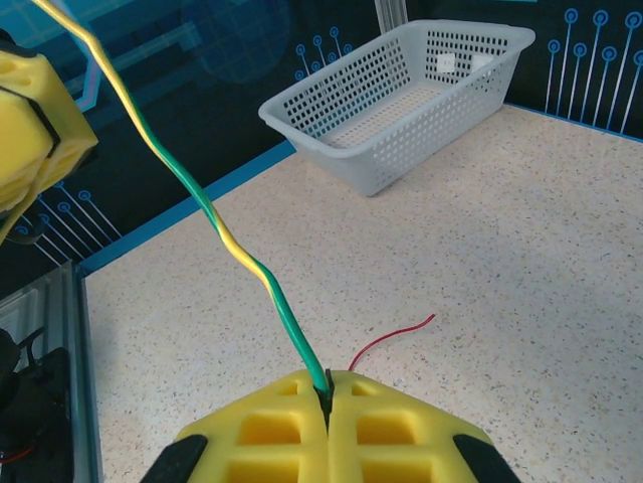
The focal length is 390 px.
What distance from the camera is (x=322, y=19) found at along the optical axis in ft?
2.273

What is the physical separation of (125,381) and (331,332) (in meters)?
0.249

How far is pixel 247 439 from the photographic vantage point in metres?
0.070

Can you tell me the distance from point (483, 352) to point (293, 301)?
0.211 meters

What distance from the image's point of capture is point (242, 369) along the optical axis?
41.5 cm

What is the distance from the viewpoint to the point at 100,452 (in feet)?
1.296

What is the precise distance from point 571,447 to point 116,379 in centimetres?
45.7

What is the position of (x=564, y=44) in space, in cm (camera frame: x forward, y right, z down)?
(51.1, 31.7, -26.4)

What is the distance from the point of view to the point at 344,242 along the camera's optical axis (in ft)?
1.660

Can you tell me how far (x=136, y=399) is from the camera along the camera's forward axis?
1.403ft

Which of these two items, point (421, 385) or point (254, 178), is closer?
point (421, 385)

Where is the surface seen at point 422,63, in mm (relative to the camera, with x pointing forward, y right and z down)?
(713, 181, -331)

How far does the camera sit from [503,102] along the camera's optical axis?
0.637 m

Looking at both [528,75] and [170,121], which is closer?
[528,75]

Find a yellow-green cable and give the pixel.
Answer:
(223,233)

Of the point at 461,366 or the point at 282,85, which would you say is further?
the point at 282,85

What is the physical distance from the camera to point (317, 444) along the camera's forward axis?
0.061 meters

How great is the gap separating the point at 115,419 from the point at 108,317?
167 mm
